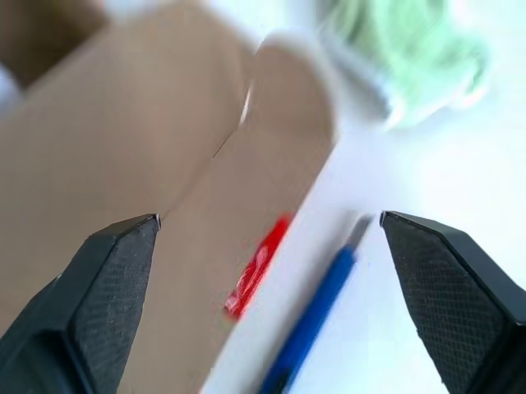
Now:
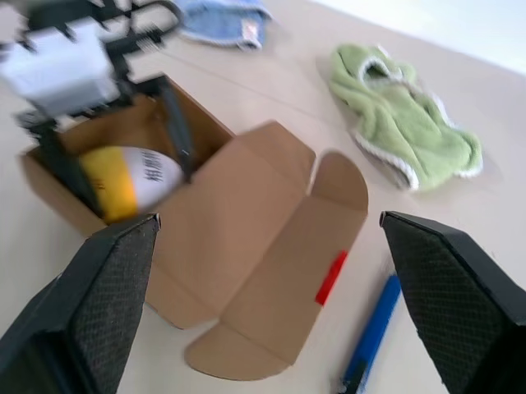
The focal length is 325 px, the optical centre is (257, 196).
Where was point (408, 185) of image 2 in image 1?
[389, 115]
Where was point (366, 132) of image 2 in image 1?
[341, 29]
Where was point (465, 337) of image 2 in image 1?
on the gripper
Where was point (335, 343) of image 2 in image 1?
[255, 343]
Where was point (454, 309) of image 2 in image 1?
on the gripper
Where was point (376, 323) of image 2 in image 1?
[312, 317]
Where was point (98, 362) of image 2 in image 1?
on the gripper
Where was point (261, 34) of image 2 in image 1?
out of view
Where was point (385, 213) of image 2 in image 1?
on the gripper
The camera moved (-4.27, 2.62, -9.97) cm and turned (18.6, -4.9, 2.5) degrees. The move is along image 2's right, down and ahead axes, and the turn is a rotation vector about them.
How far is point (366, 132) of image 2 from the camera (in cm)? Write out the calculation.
In image 1: (341, 29)
Lens distortion: small
Corrected for the turn = (341, 29) rotated by (-18.6, 4.9, -2.5) degrees = (356, 141)
Parallax in x = 356 − 366 = -10 px
Pixels from centre = 356 − 257 = 99 px
Depth = (focal length × move right − pixels from centre × move ahead) / parallax = (325 × (-4.27) − 99 × (-9.97)) / (-10) = (-1387.75 − (-987.03)) / (-10) = -400.72 / (-10) = 40.1 cm
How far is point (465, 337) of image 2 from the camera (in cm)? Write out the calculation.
In image 1: it moves with the camera, so can't triangulate
Depth by eye ≈ 6.4 cm
